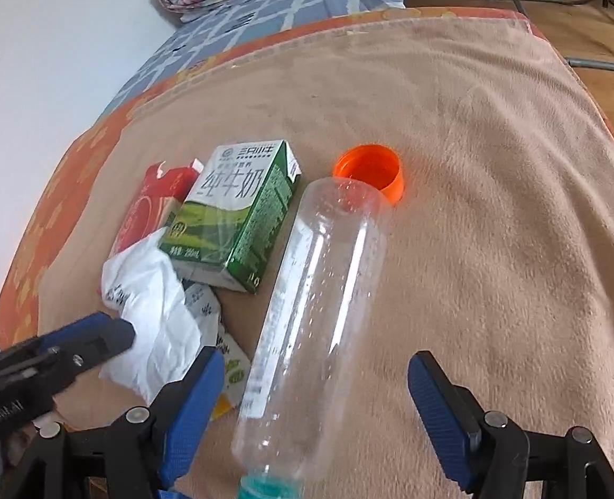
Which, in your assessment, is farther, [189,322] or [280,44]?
[280,44]

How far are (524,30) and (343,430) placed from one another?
457 millimetres

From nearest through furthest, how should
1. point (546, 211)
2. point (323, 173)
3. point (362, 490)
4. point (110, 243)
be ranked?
point (362, 490) → point (546, 211) → point (323, 173) → point (110, 243)

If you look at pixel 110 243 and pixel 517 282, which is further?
pixel 110 243

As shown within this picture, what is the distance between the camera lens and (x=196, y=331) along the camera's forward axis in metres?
0.18

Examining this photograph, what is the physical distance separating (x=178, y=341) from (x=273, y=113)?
24.3cm

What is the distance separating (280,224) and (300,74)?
21.8 centimetres

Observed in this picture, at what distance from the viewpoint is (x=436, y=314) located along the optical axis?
17.0 cm

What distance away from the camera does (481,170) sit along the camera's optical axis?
198 millimetres

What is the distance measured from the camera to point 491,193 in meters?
0.19

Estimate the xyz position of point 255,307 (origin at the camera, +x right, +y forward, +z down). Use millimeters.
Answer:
(-35, 215, 39)

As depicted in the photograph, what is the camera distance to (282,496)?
0.417 ft

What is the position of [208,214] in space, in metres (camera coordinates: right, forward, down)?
(-0.066, 0.209, -0.023)

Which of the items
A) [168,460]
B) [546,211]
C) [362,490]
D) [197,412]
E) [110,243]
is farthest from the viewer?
[110,243]

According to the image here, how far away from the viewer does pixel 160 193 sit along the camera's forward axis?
0.28 meters

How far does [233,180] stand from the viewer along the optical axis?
22.2cm

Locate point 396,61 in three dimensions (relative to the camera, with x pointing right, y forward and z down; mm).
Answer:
(92, 290, -199)

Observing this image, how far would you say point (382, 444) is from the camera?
0.491 ft

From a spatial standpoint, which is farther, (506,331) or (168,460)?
(506,331)

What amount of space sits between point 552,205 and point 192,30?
4.188 feet

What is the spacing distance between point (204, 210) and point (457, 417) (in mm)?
192

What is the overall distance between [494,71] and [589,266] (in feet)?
0.68

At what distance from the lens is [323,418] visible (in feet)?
0.54
